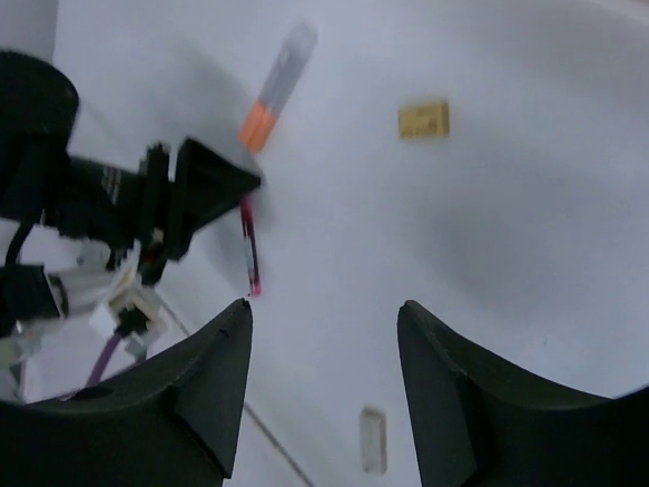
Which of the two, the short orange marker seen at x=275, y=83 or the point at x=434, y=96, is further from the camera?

That would be the short orange marker seen at x=275, y=83.

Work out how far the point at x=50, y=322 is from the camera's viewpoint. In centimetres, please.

I'd say 51.4 cm.

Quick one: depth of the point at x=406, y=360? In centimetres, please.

13.0 cm from the camera.

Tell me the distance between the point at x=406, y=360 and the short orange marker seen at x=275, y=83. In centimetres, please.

Best guess: 30.7 cm.

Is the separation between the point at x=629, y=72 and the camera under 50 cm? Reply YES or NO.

YES.

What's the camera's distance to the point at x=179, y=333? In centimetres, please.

The depth is 54.0 cm.

